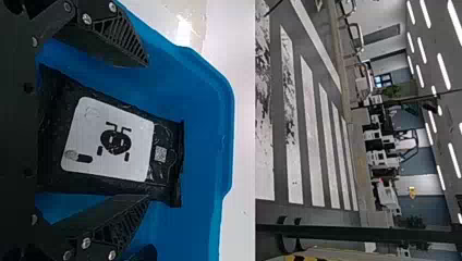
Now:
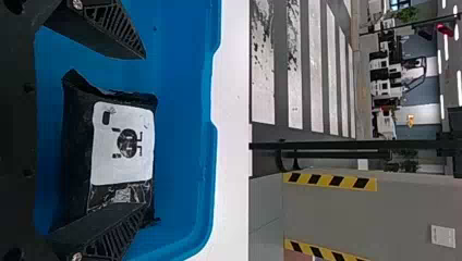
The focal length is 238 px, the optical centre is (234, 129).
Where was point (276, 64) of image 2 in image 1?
[274, 139]
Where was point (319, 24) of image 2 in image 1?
[313, 100]
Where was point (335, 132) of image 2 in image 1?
[336, 205]
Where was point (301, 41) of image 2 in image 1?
[297, 116]
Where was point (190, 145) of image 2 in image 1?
out of view
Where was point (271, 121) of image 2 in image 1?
[271, 197]
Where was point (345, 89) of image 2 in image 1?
[343, 160]
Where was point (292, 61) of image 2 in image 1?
[290, 135]
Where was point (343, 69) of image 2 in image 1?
[339, 140]
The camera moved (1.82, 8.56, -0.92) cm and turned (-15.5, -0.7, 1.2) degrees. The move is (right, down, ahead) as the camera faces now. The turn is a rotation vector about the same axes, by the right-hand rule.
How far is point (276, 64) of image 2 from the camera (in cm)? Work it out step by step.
In image 1: (274, 139)
Lens distortion: small
Without the rotation = (274, 139) rotated by (15.5, 0.7, -1.2) degrees = (278, 73)
Parallax in y = 73 - 64 = 9 px, too small to triangulate
Estimated depth ~ 224.8 cm
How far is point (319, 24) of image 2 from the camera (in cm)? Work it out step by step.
In image 1: (313, 100)
Lens distortion: small
Without the rotation = (313, 100) rotated by (15.5, 0.7, -1.2) degrees = (321, 29)
Parallax in y = 29 - 24 = 5 px, too small to triangulate
Estimated depth ~ 354.3 cm
